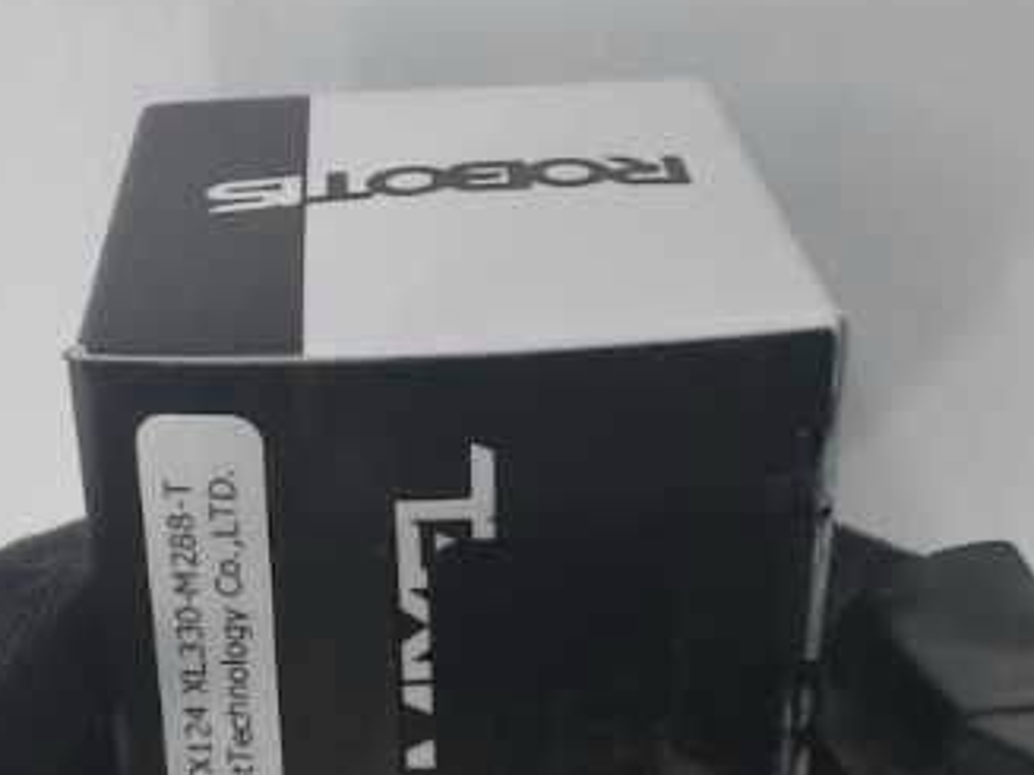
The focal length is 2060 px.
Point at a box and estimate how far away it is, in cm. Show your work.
Location: (453, 378)
Opposite edges: (102, 594), (822, 566)
Apparent size = √((822 − 102)² + (594 − 566)²) = 721 px
Actual size ≈ 4.6 cm
Depth = focal length × actual size ÷ apparent size = 2060 × 4.6 ÷ 721 = 13.1 cm
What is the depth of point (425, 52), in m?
0.178
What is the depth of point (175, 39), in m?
0.179
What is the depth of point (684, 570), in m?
0.129
